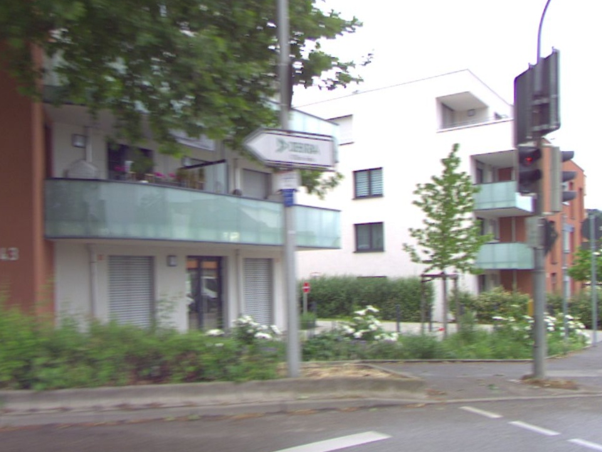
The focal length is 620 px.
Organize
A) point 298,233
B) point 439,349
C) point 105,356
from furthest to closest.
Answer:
point 298,233
point 439,349
point 105,356

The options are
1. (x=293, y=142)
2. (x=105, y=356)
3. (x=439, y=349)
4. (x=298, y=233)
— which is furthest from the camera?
(x=298, y=233)

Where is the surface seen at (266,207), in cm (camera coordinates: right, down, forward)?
(-103, -52, 1826)

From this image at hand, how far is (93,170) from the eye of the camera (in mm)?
13537

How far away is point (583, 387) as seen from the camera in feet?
28.3

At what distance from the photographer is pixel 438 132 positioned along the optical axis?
33989 millimetres

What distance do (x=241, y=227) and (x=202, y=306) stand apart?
15.1 ft

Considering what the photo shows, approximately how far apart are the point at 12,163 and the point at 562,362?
10563 mm

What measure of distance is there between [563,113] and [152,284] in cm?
1154

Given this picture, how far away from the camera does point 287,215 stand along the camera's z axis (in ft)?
63.2

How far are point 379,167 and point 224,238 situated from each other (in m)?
20.4

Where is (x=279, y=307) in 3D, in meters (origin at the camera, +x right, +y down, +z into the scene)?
(-0.78, 2.78, 22.17)

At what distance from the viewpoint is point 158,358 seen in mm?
7243

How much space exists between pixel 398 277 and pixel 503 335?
69.8 ft

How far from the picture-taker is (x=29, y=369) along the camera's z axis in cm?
618

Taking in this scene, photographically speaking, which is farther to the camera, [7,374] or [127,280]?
[127,280]

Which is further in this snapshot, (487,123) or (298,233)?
(487,123)

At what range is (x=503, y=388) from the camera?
8.40 meters

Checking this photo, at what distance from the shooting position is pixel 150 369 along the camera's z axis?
6706 mm

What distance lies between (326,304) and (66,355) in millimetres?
27249

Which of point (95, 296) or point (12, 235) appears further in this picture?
point (95, 296)

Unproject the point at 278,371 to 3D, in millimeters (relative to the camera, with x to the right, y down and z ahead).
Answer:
(-283, 1772, 7884)

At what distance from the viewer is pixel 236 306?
65.9 feet
